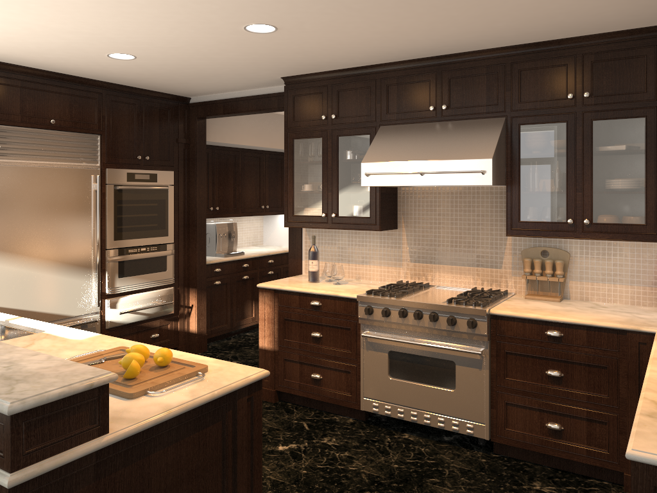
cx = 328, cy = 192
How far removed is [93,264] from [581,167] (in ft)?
12.7

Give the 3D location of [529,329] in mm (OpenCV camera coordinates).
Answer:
(1198, 813, 3372)

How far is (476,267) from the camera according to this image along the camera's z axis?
416 centimetres

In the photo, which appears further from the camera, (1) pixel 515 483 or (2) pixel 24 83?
(2) pixel 24 83

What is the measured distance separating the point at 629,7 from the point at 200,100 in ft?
13.0

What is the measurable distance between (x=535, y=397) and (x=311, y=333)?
1.62 metres

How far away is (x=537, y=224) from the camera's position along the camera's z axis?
11.9 feet

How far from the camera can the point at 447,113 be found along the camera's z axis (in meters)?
3.97

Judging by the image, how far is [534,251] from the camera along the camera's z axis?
3.88 metres

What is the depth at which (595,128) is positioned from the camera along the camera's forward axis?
136 inches

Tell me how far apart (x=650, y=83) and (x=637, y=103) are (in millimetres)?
130

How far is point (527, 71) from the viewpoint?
12.1 ft

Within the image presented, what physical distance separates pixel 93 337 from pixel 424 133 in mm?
2449

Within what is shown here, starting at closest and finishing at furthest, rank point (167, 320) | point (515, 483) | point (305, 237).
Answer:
1. point (515, 483)
2. point (305, 237)
3. point (167, 320)

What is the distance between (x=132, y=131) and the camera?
5178mm

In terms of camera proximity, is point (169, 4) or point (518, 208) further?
point (518, 208)

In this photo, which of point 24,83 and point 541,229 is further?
point 24,83

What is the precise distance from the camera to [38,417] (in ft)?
4.95

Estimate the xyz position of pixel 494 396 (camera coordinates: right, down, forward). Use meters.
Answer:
(1.02, 1.25, 3.48)

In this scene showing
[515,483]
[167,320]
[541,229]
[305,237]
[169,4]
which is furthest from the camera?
[167,320]

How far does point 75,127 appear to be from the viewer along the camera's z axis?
185 inches

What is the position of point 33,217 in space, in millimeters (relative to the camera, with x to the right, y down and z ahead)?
(-2287, 188, 4385)

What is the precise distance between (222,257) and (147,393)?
430 centimetres
